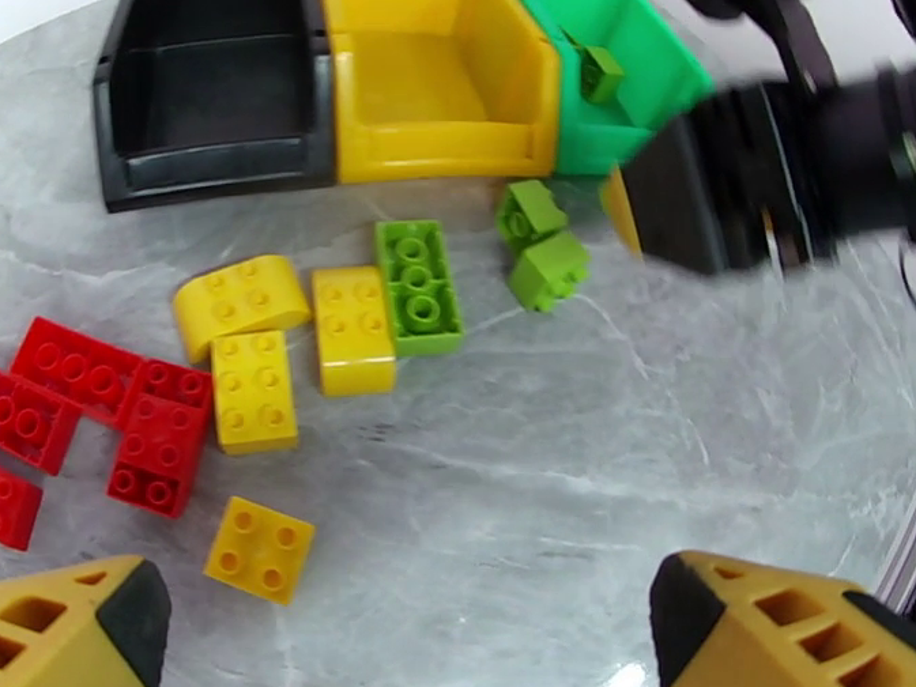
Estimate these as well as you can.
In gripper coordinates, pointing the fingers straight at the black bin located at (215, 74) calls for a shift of 0.131 meters to the left and 0.068 meters up.
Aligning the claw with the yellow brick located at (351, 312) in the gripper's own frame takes 0.028 meters to the left and 0.033 meters down.
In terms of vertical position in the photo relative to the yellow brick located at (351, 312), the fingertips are further down.
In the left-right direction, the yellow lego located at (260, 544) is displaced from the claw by 0.055 meters to the left.
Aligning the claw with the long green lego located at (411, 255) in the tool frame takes 0.002 meters to the left and 0.020 meters down.
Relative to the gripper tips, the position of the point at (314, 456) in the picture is higher.
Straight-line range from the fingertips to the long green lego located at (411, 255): 0.205 meters.
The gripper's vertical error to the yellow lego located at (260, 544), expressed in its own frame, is 0.073 meters down.
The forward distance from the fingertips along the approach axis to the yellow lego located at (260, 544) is 0.068 meters.
